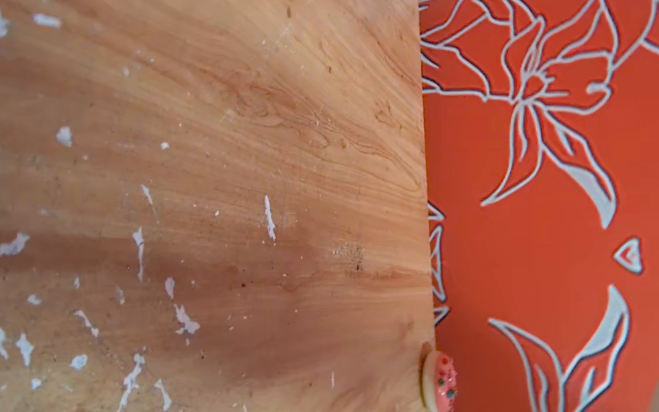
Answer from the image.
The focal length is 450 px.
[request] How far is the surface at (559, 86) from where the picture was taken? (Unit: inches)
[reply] 25
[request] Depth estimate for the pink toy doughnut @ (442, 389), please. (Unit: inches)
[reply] 21
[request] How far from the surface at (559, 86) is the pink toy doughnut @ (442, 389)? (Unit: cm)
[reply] 44
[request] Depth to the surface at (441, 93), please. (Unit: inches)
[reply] 29
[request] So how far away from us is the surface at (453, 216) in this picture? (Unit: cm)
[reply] 70
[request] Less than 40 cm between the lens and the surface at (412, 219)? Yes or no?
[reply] No
